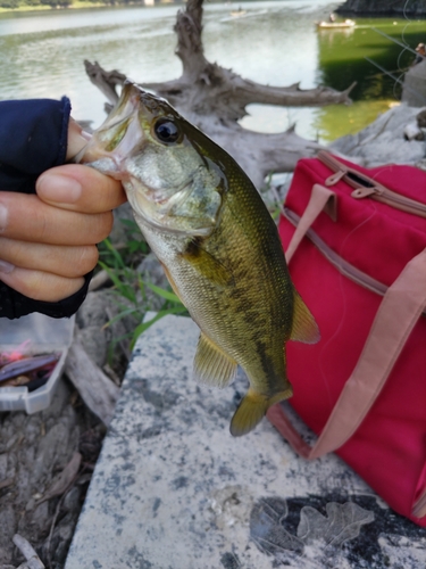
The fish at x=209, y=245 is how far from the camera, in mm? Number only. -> 299
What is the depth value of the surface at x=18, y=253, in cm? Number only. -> 29.4
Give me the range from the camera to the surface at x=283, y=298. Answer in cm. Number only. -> 32.1
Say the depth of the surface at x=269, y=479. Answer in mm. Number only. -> 414
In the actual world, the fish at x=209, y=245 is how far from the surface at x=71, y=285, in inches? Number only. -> 2.9
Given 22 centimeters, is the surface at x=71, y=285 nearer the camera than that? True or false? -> False.
